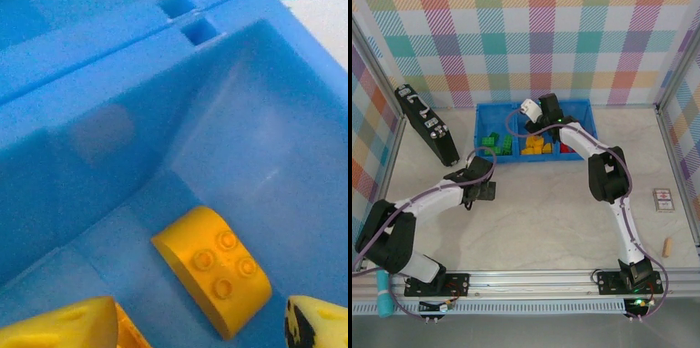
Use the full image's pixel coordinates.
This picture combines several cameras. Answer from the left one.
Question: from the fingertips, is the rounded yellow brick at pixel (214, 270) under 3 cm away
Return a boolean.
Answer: False

